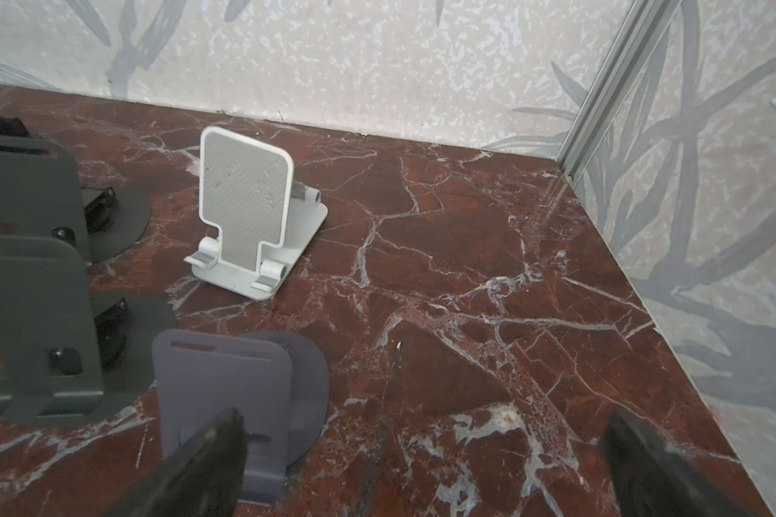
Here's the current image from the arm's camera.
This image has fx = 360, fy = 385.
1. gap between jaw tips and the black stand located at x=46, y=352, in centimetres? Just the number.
19.6
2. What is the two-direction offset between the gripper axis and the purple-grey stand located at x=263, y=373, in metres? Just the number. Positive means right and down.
[-0.068, 0.043]
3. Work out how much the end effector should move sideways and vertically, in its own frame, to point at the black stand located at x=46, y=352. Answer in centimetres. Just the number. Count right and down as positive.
[-17.8, 4.4]
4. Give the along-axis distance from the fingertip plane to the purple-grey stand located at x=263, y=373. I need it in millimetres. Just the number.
55
